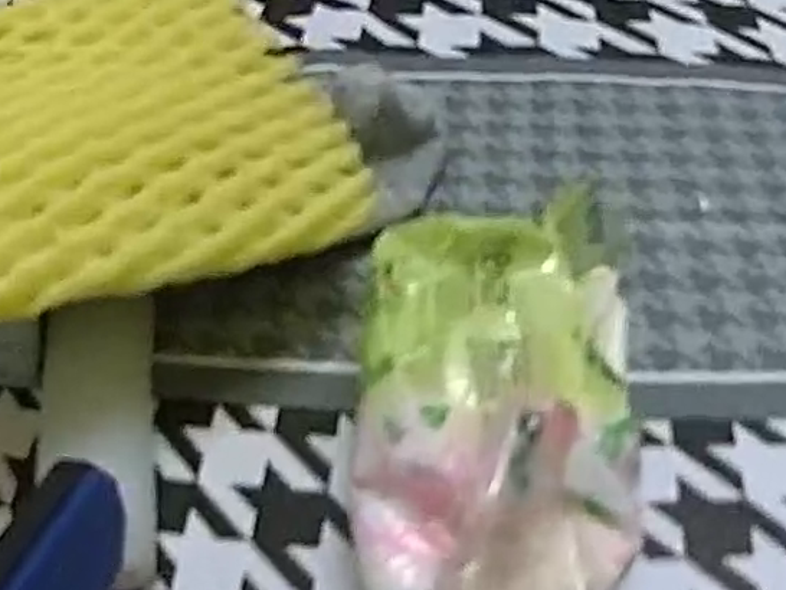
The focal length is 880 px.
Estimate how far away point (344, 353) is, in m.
0.173
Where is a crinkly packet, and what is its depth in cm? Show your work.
Position in the image: (494, 433)
Endpoints: (350, 452), (637, 424)
Apparent span = √((637 - 350)² + (452 - 424)²) = 288 px
Actual span ≈ 4.3 cm
Depth = focal length × actual span / apparent span = 880 × 4.3 / 288 = 13.1 cm
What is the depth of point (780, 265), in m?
0.190
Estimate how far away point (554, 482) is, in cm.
11.9
